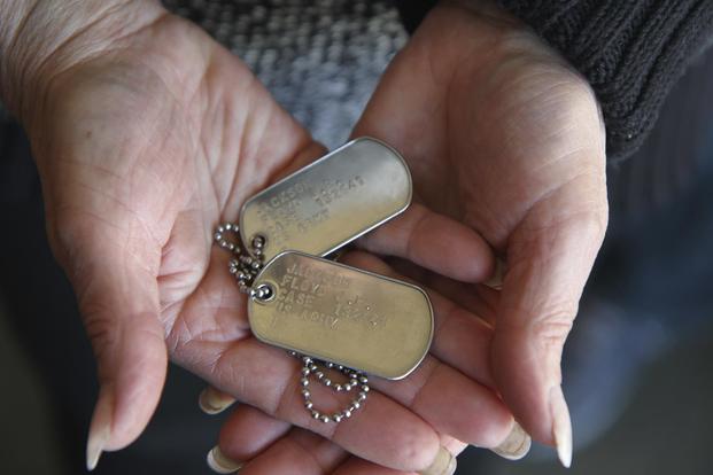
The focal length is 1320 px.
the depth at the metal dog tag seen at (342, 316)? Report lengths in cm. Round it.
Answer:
About 35 centimeters.
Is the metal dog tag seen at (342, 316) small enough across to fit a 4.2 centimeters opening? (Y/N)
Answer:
Y
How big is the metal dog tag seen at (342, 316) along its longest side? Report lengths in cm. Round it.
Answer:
Best guess, 5 centimeters.
